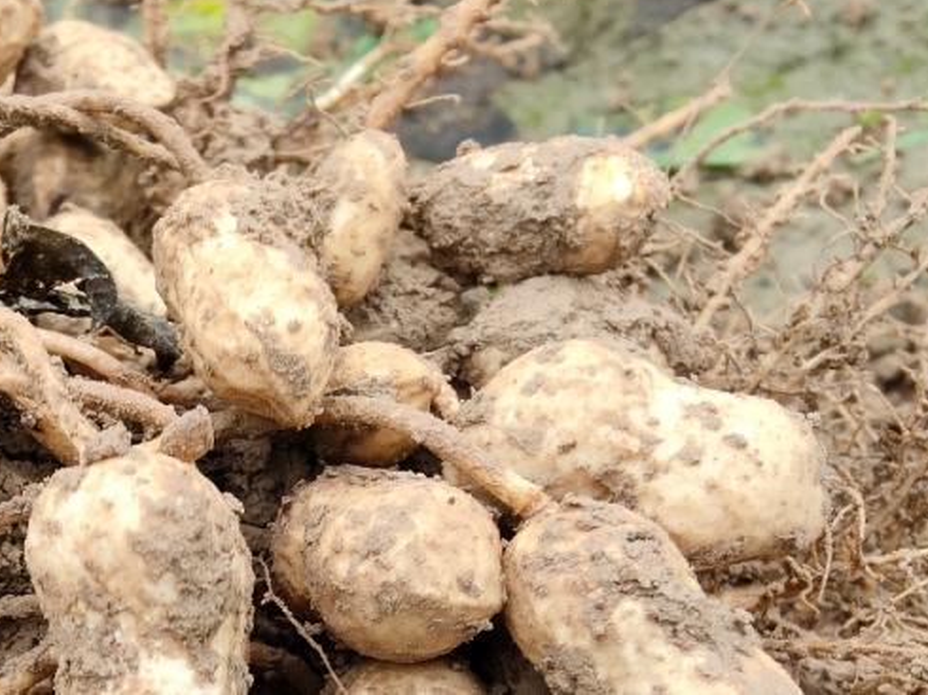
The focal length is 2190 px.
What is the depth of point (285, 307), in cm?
22.2
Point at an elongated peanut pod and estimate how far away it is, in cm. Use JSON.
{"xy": [247, 300], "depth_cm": 22.2}
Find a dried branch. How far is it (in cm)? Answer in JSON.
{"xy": [453, 38], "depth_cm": 27.6}
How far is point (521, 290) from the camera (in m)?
0.26
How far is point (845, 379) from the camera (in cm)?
29.2
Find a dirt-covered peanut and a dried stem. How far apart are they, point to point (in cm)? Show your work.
Dirt-covered peanut: pixel (658, 447), depth ≈ 23.3 cm
Dried stem: pixel (440, 445), depth ≈ 22.9 cm
Offset in the image plane ≈ 2.3 cm
Depth offset = 23.3 - 22.9 = 0.4 cm
Straight-line distance = √(offset in the image plane² + depth offset²) = √(2.3² + 0.4²) = 2.3 cm
